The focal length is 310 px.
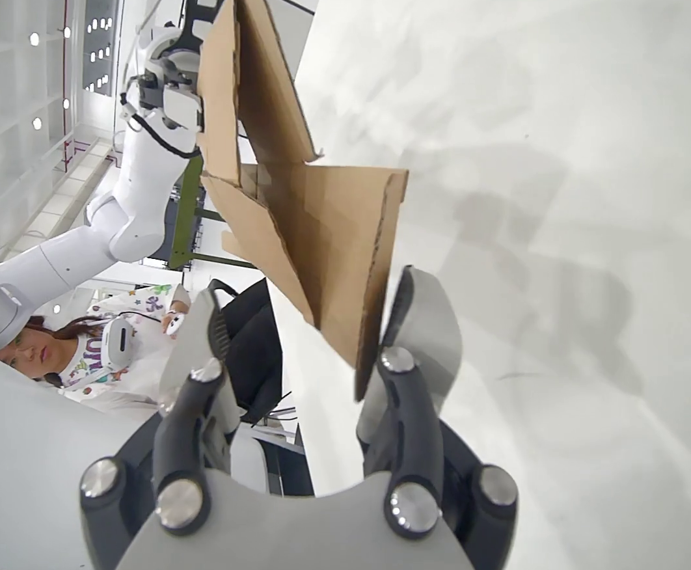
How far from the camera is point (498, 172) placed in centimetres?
19.9

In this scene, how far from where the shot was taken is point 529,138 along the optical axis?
182 mm

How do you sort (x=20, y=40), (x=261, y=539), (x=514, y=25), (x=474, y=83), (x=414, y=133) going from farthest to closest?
(x=20, y=40)
(x=414, y=133)
(x=474, y=83)
(x=514, y=25)
(x=261, y=539)

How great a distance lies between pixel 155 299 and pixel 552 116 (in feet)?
3.645

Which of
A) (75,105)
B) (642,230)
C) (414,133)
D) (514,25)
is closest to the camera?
(642,230)

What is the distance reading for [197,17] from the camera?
260 mm

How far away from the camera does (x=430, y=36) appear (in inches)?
10.38

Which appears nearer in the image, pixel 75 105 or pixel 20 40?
pixel 20 40

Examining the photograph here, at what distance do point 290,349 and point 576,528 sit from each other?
40.4 centimetres

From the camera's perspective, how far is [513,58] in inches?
7.61

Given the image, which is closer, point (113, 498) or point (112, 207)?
point (113, 498)

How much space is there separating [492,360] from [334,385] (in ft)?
0.688

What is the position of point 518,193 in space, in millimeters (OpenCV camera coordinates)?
(100, -54, 186)

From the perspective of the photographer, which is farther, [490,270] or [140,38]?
[140,38]

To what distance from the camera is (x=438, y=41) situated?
0.833 feet

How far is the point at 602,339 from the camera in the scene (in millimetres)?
143

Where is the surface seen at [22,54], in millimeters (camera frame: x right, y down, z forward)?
(-4870, -3520, 3770)

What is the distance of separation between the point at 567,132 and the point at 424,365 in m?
0.157

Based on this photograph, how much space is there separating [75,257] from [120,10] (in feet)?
22.639

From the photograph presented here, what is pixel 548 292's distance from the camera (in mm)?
167

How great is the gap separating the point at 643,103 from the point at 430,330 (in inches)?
5.81

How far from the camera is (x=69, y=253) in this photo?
17.54 inches

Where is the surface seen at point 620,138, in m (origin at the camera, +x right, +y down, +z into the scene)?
(0.126, -0.067, 0.143)
